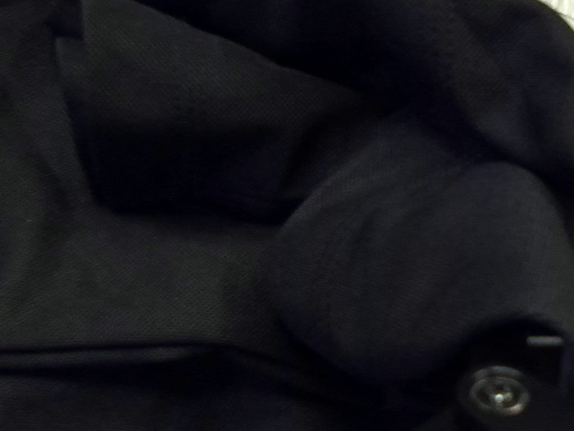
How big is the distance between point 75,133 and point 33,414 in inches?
2.53

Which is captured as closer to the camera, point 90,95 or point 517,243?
point 517,243

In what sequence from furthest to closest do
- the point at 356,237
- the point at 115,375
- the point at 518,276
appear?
1. the point at 115,375
2. the point at 356,237
3. the point at 518,276

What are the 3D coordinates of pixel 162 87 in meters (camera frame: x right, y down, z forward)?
(-0.027, -0.029, 0.189)

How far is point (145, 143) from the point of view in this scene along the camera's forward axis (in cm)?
19.4

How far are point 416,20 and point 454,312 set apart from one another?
7.0cm

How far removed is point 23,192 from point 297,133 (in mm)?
66

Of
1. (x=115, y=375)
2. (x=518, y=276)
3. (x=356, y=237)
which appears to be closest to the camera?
(x=518, y=276)

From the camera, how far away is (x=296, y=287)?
18.1 cm

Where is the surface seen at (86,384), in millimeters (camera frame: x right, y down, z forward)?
(-45, 39, 194)

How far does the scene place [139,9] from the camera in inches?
7.50

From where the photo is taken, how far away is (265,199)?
20.9 cm

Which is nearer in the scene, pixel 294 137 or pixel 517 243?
pixel 517 243

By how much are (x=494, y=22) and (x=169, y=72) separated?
0.246 feet

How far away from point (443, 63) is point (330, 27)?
3.4 centimetres

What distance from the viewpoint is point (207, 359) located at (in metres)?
0.197

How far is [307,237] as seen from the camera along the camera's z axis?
18.2cm

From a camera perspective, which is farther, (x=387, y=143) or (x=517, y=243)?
(x=387, y=143)

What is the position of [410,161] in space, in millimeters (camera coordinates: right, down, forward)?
(29, -13, 182)

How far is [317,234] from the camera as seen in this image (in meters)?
0.181

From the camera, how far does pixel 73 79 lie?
185 millimetres

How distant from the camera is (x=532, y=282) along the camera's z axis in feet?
0.384
